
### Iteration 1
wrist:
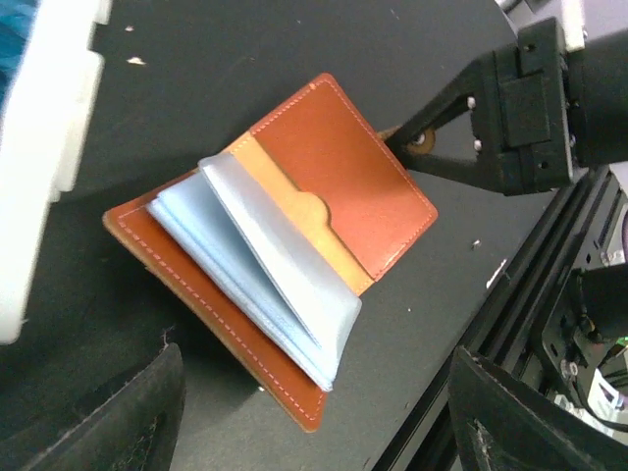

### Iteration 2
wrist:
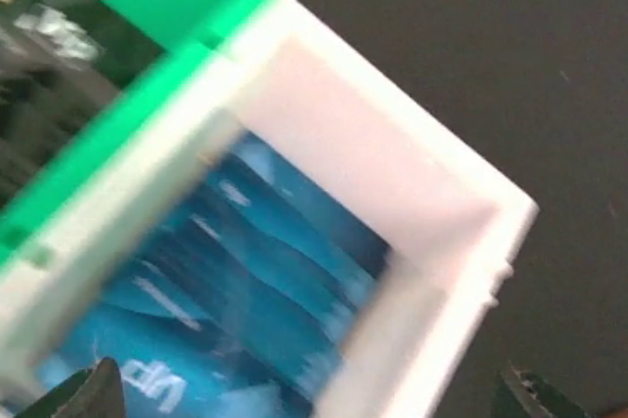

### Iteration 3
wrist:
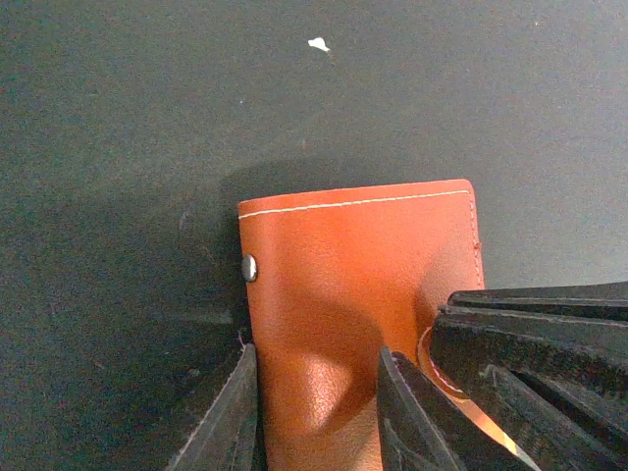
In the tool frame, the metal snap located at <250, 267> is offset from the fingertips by 2 centimetres left, 3 centimetres up and 0 centimetres forward.
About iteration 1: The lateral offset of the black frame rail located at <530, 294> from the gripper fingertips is 18 centimetres right.
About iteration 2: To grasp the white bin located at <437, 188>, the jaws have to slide right.
